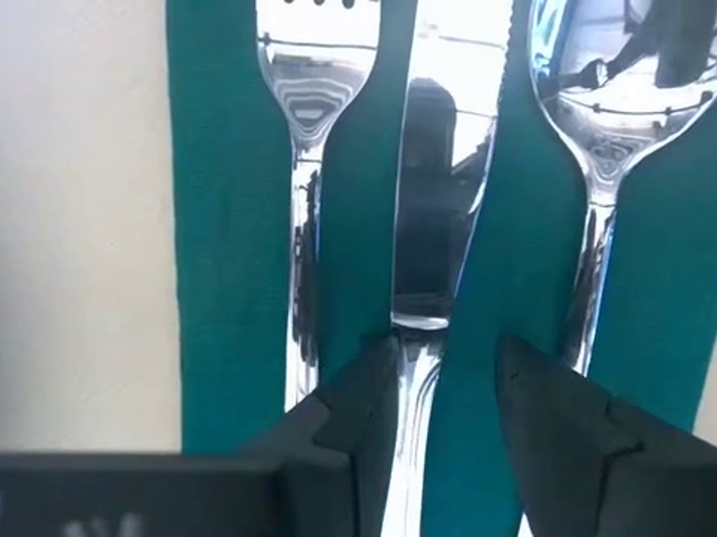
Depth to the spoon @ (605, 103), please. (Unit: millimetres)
About 89 mm.

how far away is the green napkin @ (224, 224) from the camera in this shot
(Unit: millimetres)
Approximately 107 mm.

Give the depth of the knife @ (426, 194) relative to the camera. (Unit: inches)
I'd estimate 3.9 in.

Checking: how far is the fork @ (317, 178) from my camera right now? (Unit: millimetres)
Somewhere near 102 mm.

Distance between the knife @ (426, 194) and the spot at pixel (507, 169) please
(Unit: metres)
0.017 m

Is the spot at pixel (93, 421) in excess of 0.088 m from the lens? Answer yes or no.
Yes.

